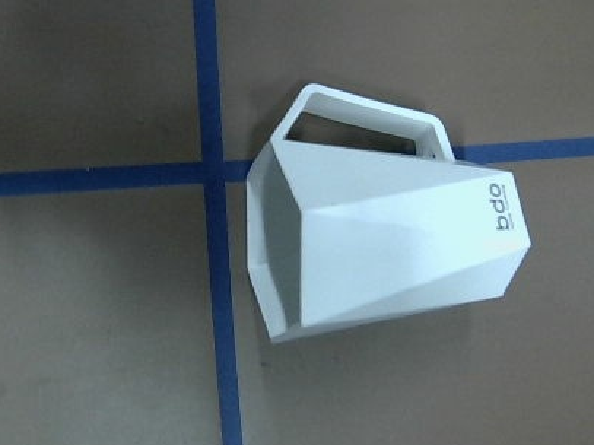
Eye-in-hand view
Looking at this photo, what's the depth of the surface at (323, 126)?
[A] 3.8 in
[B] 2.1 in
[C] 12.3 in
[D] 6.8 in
[C] 12.3 in
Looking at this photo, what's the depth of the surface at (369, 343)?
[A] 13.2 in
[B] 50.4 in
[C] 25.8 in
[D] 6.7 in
[A] 13.2 in
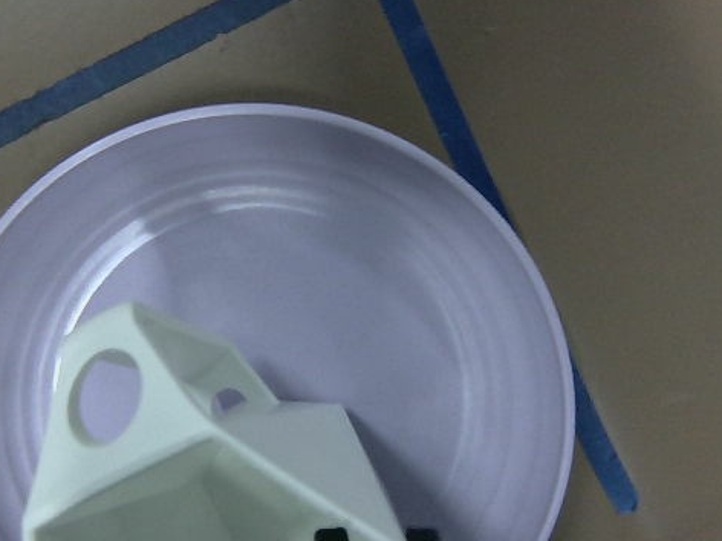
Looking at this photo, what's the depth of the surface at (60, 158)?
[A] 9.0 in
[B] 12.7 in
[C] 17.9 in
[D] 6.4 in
[A] 9.0 in
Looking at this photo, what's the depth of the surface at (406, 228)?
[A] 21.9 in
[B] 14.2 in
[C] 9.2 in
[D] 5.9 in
[C] 9.2 in
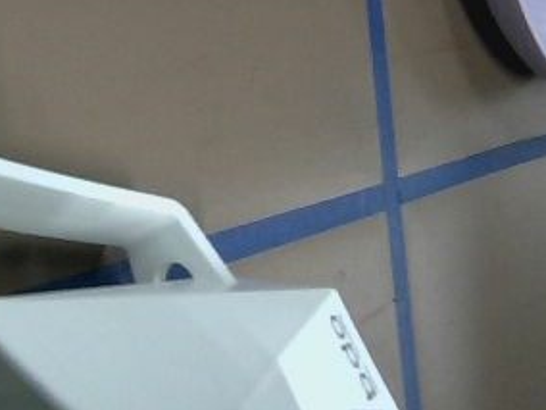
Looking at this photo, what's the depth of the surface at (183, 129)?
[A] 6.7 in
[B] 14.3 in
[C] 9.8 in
[C] 9.8 in
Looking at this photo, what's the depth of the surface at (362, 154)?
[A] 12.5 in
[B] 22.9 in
[A] 12.5 in
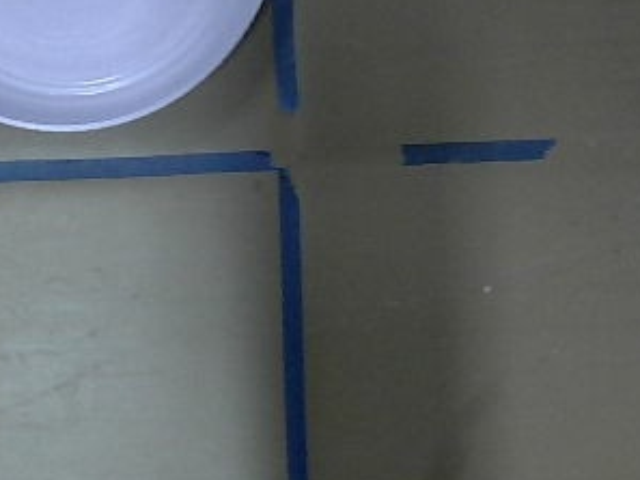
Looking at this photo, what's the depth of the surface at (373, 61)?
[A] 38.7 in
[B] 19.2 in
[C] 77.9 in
[B] 19.2 in
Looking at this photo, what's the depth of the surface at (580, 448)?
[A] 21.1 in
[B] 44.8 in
[A] 21.1 in
